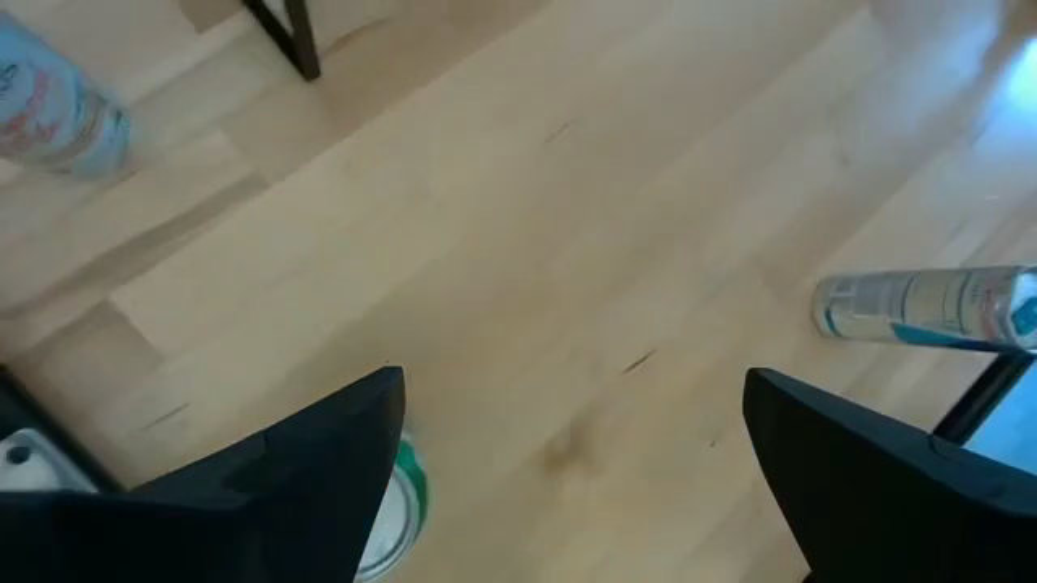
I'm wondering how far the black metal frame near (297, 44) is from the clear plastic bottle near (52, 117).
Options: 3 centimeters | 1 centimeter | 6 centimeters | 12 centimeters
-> 12 centimeters
